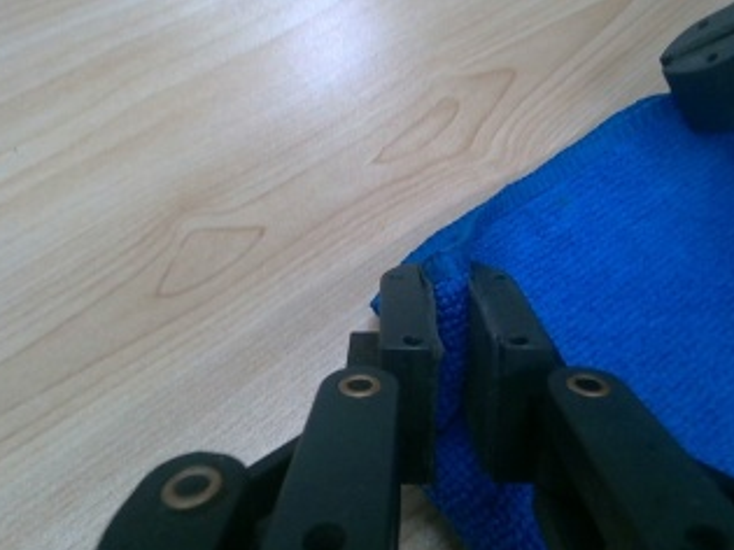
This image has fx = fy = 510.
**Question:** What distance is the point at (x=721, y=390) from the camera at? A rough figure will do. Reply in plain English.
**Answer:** The distance between the camera and the point at (x=721, y=390) comes out to 4 inches.

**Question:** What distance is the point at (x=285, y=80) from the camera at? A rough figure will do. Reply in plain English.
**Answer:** The distance between the camera and the point at (x=285, y=80) comes out to 6 inches.

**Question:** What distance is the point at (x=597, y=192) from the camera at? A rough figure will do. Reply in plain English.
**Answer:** The distance between the camera and the point at (x=597, y=192) comes out to 5 inches.

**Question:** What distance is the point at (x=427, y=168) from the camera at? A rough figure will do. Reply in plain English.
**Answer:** The distance between the camera and the point at (x=427, y=168) comes out to 6 inches.

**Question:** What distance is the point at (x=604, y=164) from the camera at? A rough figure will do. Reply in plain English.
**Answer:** The distance between the camera and the point at (x=604, y=164) comes out to 5 inches.

